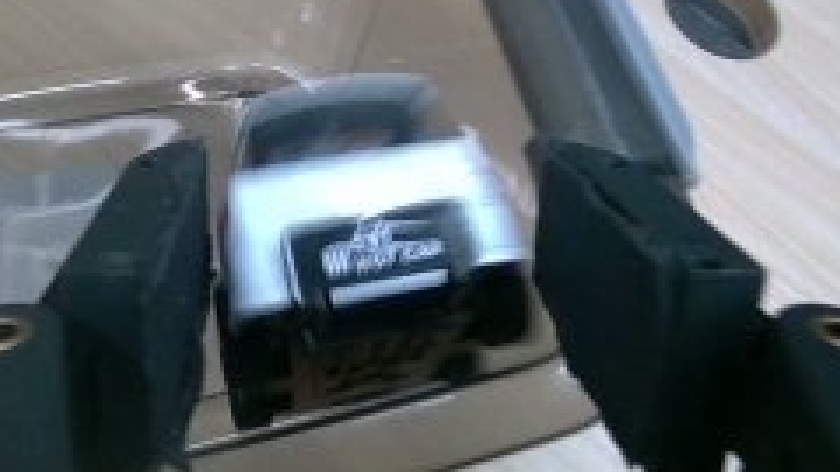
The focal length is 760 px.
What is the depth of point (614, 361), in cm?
7.8
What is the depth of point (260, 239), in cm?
9.3
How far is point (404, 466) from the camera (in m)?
0.090
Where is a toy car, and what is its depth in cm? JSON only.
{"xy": [376, 253], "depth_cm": 9.1}
